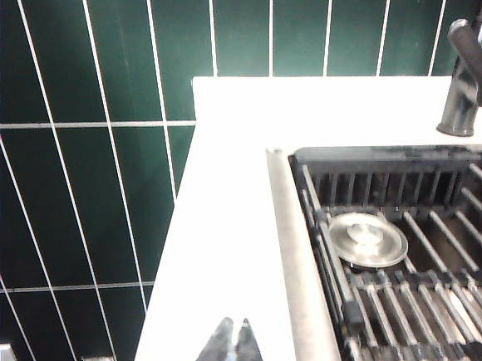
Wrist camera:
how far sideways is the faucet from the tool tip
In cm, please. right 23.1
